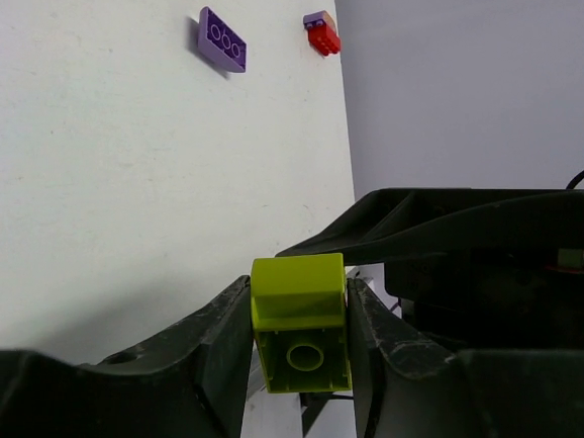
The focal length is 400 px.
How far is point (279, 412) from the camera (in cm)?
48.9
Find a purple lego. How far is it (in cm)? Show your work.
Location: (220, 45)
Edges: (199, 24), (245, 68)
Span in the image = √((245 - 199)² + (68 - 24)²) = 64 px
Real span ≈ 6.4 cm
Depth = focal length · real span / span in the image = 400 · 6.4 / 64 = 40.0 cm
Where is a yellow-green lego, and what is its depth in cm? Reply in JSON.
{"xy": [297, 290], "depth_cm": 13.0}
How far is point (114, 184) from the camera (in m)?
0.286
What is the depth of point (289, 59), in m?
0.551
